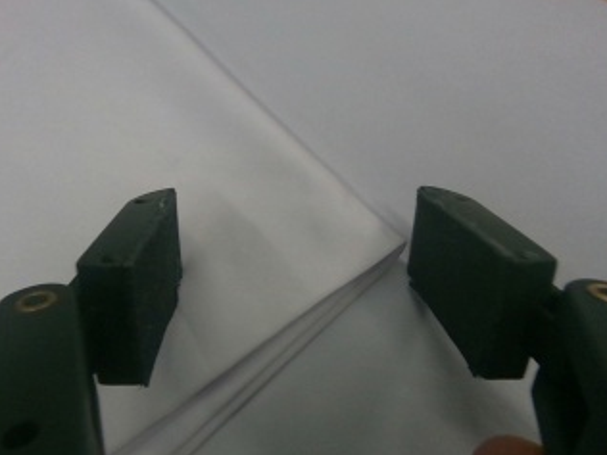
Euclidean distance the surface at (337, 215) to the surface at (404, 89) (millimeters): 51
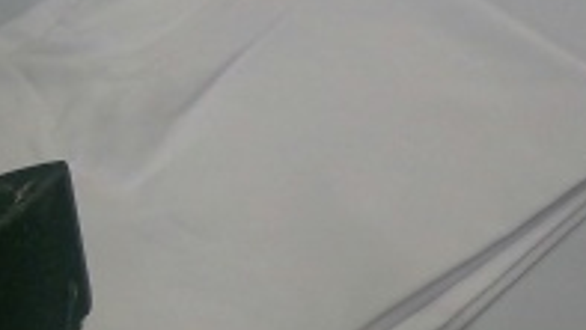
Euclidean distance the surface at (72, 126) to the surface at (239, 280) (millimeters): 91
